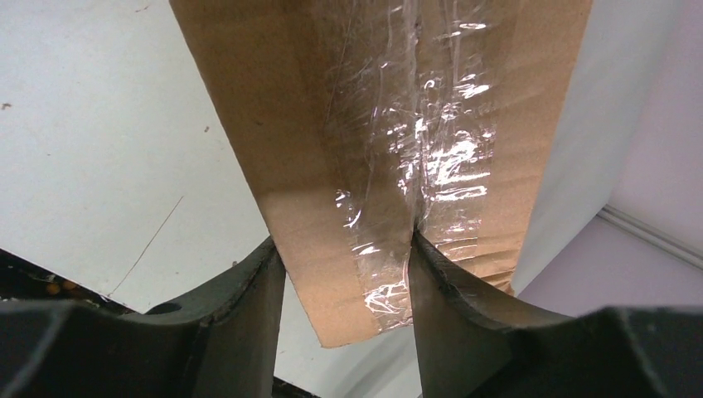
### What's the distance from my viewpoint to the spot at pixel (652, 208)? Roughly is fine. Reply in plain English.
Depth: 76 cm.

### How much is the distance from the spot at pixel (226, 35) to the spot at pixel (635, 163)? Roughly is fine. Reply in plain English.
Roughly 88 cm in a straight line.

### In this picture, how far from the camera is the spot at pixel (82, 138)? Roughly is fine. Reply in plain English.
Approximately 16 cm.

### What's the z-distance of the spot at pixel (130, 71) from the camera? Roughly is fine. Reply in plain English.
Depth: 16 cm.

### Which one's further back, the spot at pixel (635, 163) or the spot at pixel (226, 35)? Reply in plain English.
I'd go with the spot at pixel (635, 163).

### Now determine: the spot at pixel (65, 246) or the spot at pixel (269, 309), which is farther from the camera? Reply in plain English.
It's the spot at pixel (65, 246).

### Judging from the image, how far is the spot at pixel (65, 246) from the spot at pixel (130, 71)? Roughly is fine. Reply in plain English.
That's roughly 10 cm.

